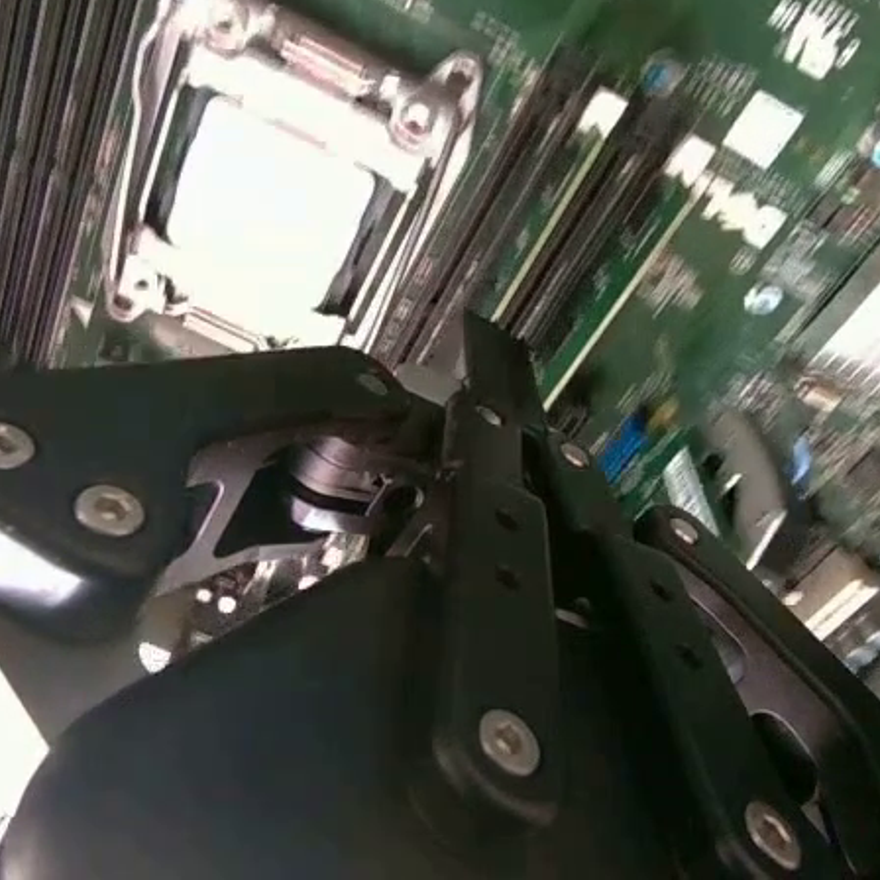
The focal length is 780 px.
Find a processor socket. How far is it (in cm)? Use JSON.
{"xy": [303, 162], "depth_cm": 18.3}
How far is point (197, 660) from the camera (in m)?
0.069
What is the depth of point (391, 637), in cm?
8.0
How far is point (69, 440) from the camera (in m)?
0.080
